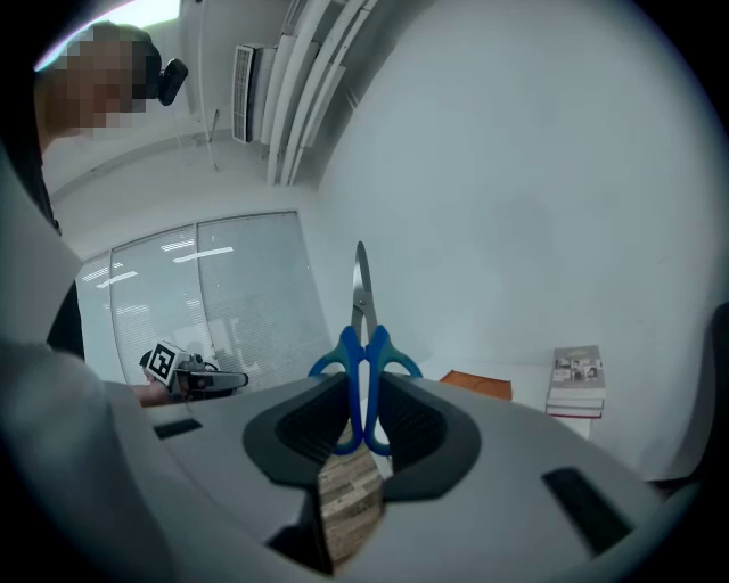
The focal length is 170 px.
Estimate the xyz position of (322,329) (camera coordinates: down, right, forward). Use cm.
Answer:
(40.3, -41.3, 164.6)

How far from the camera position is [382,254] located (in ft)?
3.713

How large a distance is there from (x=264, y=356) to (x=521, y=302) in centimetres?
179.6

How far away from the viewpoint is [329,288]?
5.698 ft

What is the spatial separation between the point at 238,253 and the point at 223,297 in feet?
1.433

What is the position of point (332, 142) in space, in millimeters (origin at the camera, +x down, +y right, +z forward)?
(-1390, -310, 1328)

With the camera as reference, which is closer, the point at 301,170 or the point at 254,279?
the point at 254,279

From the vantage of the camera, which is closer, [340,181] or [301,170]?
[340,181]

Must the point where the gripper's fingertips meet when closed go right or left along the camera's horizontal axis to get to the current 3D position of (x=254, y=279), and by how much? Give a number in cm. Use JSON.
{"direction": "left", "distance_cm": 101.3}

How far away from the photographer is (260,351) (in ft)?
4.433

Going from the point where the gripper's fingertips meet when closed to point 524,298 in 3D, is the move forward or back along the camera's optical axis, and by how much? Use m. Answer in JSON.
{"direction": "forward", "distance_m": 0.387}

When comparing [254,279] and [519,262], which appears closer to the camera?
[519,262]

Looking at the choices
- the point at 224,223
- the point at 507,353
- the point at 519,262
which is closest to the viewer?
the point at 519,262

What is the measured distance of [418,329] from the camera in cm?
100.4

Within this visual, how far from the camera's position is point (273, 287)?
4.926 ft

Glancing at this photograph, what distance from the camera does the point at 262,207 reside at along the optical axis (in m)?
1.558

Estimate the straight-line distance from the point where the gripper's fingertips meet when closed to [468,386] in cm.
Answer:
59.6

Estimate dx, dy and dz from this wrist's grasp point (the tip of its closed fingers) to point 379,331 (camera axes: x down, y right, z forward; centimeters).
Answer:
(-2.5, 1.7, 0.3)

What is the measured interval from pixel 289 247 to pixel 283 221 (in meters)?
0.310

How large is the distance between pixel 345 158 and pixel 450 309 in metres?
1.380

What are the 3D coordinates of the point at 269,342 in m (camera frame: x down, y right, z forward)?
(0.482, -0.861, 1.401)

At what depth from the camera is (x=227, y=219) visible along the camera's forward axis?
53.81 inches

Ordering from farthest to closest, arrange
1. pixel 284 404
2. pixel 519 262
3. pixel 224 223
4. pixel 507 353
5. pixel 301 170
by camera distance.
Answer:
pixel 301 170
pixel 224 223
pixel 507 353
pixel 519 262
pixel 284 404

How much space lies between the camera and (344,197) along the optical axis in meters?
1.364

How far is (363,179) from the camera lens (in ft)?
3.612

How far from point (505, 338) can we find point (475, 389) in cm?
28.2

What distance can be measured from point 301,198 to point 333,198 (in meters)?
0.492
